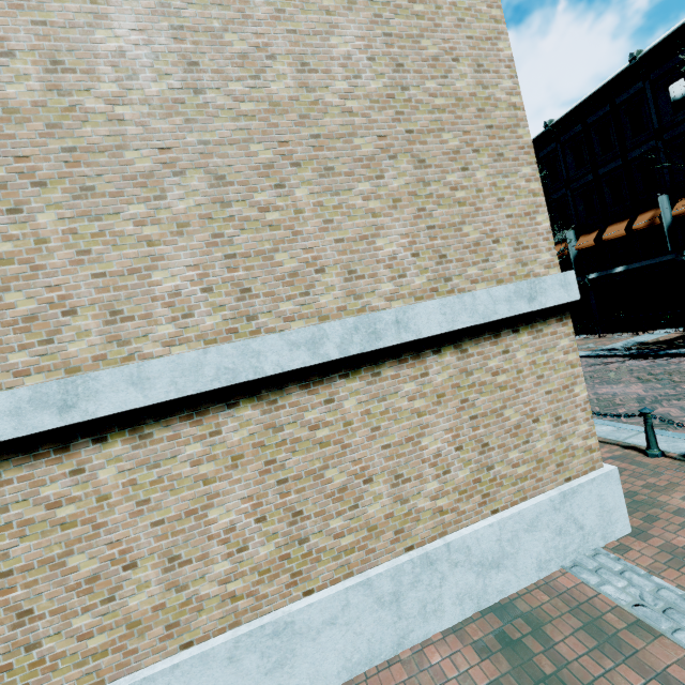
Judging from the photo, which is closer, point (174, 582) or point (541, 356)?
point (174, 582)

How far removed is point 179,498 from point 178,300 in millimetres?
1851

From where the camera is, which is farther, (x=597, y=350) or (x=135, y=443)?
(x=597, y=350)

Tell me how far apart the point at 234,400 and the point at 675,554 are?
535cm

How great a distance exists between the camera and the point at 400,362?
386 cm

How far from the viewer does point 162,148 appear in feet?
10.8

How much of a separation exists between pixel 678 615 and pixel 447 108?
588cm

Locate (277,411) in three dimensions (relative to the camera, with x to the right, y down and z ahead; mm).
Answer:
(-654, 698, 3461)

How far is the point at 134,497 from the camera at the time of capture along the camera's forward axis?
3.08 meters

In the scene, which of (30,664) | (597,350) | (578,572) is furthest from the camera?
(597,350)

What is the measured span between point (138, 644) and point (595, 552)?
5.11 m

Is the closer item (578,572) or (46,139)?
(46,139)

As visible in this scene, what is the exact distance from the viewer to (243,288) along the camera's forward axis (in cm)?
343

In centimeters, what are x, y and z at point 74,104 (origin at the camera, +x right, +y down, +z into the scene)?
(-243, -216, 311)

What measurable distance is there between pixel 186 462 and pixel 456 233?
12.7 ft

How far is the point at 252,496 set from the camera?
3354 mm

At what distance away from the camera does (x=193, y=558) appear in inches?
125

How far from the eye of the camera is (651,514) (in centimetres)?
475

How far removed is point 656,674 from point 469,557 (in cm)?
160

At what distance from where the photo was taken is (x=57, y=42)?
122 inches

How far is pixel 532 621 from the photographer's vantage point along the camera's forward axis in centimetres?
359

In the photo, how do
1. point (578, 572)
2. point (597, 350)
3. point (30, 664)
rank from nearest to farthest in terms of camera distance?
point (30, 664)
point (578, 572)
point (597, 350)

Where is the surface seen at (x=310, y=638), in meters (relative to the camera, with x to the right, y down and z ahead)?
(-0.31, 2.88, 3.34)
